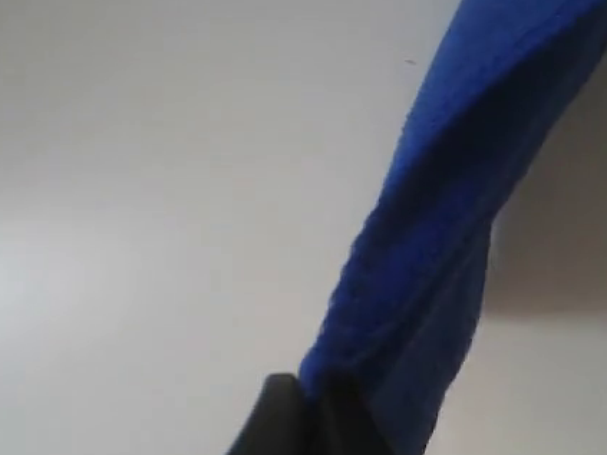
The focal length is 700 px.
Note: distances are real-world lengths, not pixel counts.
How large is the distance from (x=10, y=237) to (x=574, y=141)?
36.6cm

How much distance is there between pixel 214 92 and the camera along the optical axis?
0.433 metres

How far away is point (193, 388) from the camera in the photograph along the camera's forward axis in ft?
1.443

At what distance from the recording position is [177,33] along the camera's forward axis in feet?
1.448

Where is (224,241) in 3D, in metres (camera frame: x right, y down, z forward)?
(-0.048, 0.009, 0.432)

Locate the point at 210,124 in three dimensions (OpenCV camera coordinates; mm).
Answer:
(-57, -63, 434)

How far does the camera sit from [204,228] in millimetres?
436

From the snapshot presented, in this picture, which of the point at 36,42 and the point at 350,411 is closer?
the point at 350,411

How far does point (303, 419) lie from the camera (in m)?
0.098

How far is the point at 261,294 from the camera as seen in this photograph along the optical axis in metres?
0.423

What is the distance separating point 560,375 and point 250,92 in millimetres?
235

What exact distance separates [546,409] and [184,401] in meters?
0.214

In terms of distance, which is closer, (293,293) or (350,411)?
(350,411)

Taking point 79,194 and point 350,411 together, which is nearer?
point 350,411

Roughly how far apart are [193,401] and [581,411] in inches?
8.87

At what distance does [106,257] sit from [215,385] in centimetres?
11.1

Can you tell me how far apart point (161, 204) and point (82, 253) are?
68 mm

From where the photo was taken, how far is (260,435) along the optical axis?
3.66 inches

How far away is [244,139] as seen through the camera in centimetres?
42.6

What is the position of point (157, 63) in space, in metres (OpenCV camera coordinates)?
(-0.092, -0.103, 0.447)

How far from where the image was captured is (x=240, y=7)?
0.426 m
